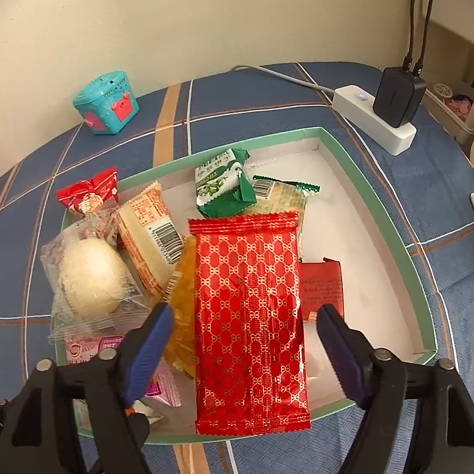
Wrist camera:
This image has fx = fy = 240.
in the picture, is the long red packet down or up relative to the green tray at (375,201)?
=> down
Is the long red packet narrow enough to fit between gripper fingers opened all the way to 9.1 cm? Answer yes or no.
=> Yes
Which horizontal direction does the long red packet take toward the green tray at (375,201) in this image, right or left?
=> right
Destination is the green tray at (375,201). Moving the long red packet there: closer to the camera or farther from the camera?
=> farther
